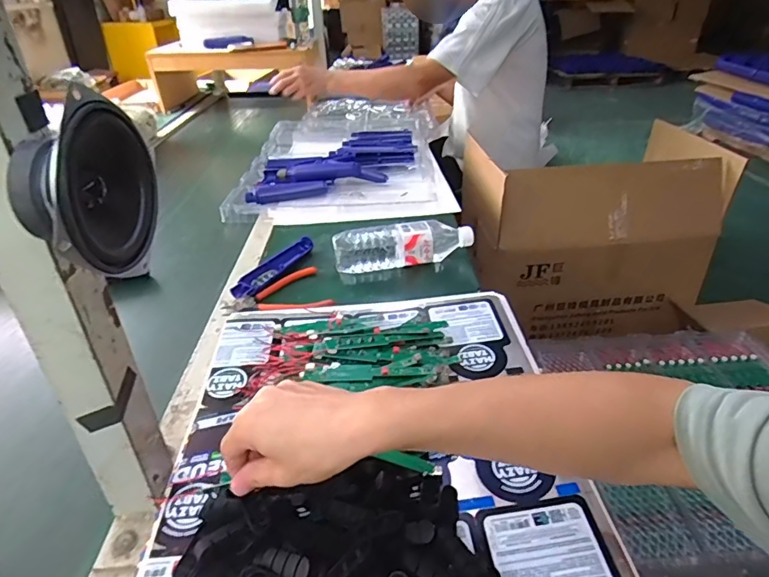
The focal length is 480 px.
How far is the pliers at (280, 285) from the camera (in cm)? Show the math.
Edges: (223, 308), (331, 299)
True size across the view: about 15.9 cm
Apparent size = sqrt((331 - 223)^2 + (308 - 299)^2) = 108 px
Distance from the camera = focal length * true size / apparent size = 480 * 15.9 / 108 = 70.7 cm
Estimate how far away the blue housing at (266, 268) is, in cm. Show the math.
Edges: (232, 297), (313, 241)
True size across the view: about 15.6 cm
Apparent size = sqrt((313 - 232)^2 + (297 - 241)^2) = 98 px
Distance from the camera = focal length * true size / apparent size = 480 * 15.6 / 98 = 76.4 cm
